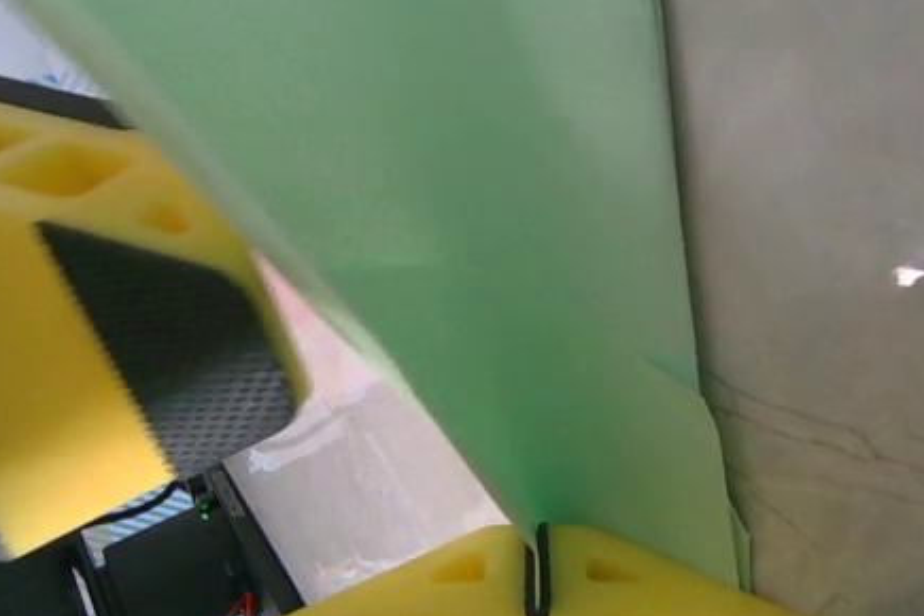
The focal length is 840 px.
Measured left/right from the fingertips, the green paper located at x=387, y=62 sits 1.1 cm left.
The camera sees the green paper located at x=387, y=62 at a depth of 5.9 cm.
